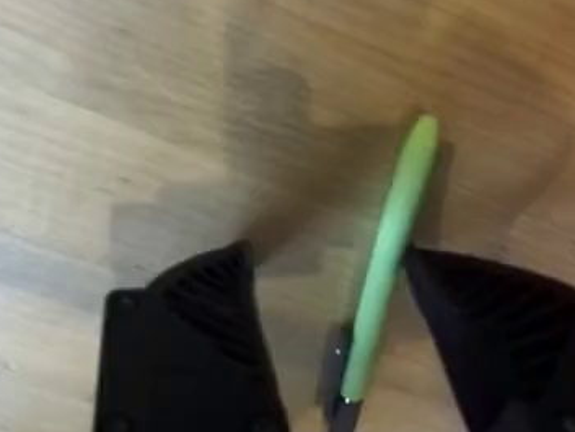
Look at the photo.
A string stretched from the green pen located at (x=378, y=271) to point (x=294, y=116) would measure 64 millimeters.
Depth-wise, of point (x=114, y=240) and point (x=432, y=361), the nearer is point (x=114, y=240).
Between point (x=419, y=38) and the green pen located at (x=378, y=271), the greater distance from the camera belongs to the green pen located at (x=378, y=271).
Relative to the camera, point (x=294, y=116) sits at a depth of 189 millimeters.
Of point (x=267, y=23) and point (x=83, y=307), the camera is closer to point (x=267, y=23).
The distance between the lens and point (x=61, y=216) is 186 millimeters.
